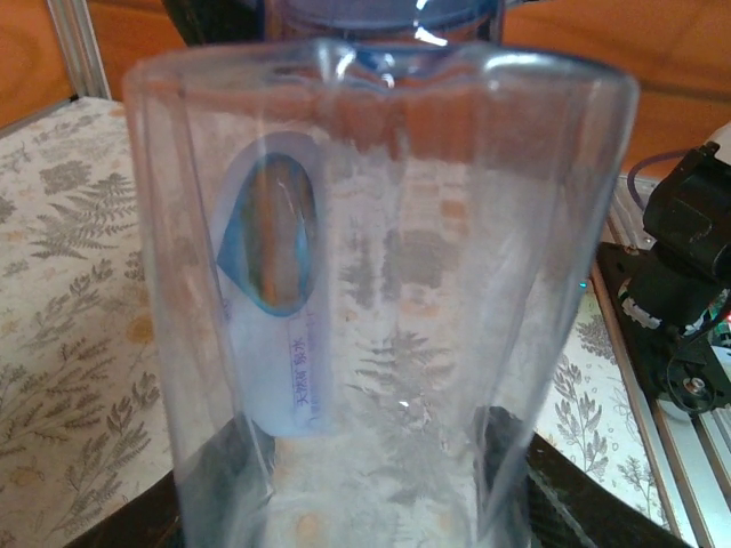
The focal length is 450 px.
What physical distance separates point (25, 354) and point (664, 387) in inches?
18.90

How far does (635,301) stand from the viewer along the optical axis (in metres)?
0.395

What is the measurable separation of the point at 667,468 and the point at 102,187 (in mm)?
575

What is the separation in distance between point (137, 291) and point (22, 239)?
0.452 ft

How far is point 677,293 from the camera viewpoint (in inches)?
14.16

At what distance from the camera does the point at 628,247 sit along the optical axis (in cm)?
49.5

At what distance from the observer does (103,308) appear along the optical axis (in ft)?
1.167

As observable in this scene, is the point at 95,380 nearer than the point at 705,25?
Yes

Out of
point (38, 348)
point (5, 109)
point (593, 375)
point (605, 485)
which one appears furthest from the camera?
point (5, 109)

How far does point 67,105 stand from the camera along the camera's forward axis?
636 mm

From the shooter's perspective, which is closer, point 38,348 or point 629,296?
point 38,348

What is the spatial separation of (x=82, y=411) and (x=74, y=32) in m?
0.614

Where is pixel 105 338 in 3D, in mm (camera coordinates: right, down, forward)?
(-197, 50, 335)

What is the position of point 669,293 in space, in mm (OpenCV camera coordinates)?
(250, 17, 364)

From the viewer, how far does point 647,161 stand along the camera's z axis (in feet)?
2.084

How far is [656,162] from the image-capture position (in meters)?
0.641

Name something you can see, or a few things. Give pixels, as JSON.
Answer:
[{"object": "bottle", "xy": [377, 320]}]

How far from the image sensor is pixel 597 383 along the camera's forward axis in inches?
13.97
